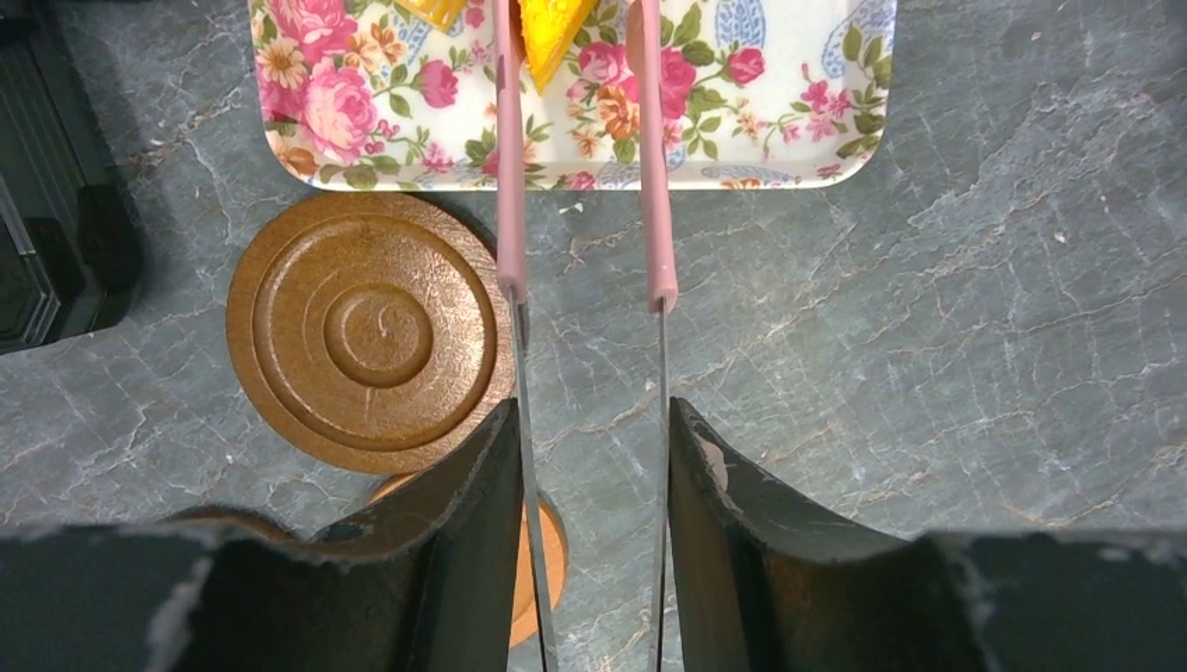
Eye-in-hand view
**Please state where the yellow wedge pastry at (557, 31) is relative to the camera as three numbers (x, y, z) in centimetres, using axes x right, y up, z backward.**
(-1.3, 9.0, -17.7)

